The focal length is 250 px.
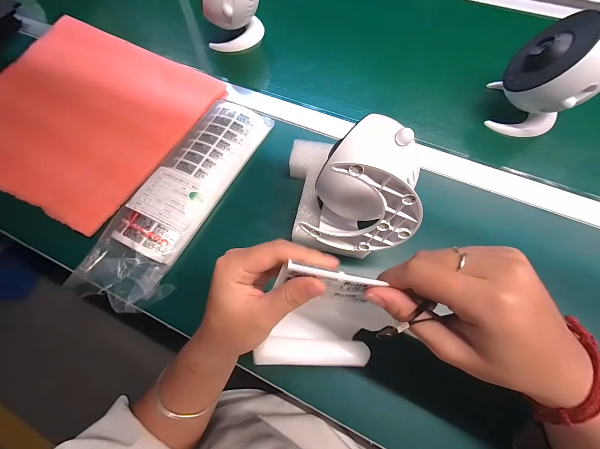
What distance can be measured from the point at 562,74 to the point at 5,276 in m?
1.600

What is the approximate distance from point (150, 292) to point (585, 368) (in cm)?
39.3

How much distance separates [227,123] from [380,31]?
38.7 cm

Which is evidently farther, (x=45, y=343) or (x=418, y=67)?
(x=45, y=343)

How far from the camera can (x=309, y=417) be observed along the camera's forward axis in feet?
1.127

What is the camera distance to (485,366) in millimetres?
137

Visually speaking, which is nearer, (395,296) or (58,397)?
(395,296)

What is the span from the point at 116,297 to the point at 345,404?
0.301 metres

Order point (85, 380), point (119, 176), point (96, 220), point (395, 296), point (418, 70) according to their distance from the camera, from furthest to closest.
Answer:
point (85, 380), point (418, 70), point (119, 176), point (96, 220), point (395, 296)

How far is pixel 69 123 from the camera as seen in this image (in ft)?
1.419

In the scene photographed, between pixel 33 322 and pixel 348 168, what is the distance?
1.489m

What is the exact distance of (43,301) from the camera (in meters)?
1.043

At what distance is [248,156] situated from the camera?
0.398 meters

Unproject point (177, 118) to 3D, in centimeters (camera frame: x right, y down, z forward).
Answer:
(-21.1, -18.2, 43.7)

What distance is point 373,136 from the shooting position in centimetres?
25.0

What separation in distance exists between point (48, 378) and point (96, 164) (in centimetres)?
124.4

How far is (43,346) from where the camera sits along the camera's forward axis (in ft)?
3.523

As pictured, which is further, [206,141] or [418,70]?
[418,70]

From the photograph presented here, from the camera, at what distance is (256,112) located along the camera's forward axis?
41.8 cm

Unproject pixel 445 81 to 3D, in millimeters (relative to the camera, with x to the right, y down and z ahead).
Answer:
(261, -258, 457)

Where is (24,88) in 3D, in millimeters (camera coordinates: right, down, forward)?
(-483, -239, 447)

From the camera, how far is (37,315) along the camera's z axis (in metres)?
1.056

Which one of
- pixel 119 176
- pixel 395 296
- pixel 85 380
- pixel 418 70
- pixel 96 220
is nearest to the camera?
pixel 395 296
